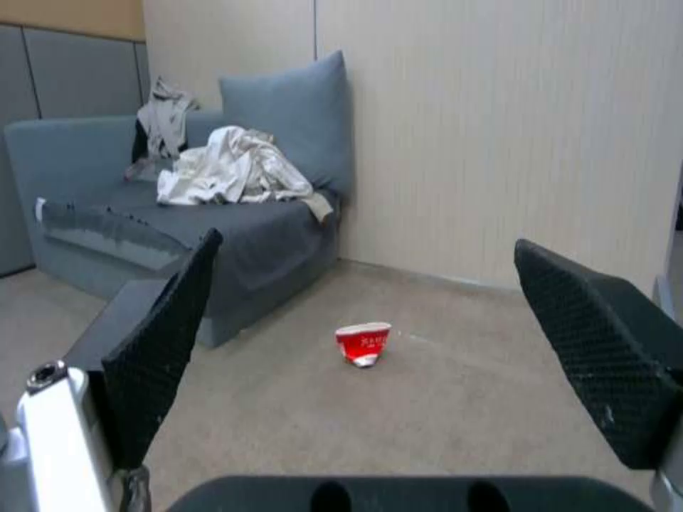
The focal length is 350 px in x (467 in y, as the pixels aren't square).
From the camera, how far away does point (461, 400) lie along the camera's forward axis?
2.760 ft

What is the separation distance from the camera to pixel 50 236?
5.029 ft

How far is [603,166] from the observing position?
1.09m

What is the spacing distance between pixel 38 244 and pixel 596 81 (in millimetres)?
2342

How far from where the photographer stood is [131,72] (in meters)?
1.99

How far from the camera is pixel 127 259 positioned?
117.3 centimetres

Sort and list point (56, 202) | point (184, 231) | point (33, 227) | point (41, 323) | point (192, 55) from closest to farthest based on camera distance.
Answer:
1. point (184, 231)
2. point (41, 323)
3. point (56, 202)
4. point (33, 227)
5. point (192, 55)

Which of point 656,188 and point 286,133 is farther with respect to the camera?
point 286,133

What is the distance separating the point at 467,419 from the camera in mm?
783

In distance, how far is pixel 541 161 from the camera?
1.17 meters

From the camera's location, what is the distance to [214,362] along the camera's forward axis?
1.02 m

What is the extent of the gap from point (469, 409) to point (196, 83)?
1.85 meters

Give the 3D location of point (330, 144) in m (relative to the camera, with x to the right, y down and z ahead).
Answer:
(-0.048, -0.353, 1.420)

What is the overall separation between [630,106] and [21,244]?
2573 mm

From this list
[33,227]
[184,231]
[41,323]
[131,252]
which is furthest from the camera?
[33,227]

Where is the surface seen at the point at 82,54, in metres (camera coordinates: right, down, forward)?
(-1.358, -0.806, 1.793)

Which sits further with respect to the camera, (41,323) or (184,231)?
(41,323)

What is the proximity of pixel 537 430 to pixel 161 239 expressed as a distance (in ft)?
3.48

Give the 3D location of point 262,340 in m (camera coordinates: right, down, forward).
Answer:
(-0.253, 0.196, 1.109)

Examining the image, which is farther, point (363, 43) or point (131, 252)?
point (363, 43)

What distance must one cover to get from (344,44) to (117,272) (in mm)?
1106

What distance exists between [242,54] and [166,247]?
101.0cm

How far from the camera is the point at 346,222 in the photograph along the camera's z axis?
1598 millimetres
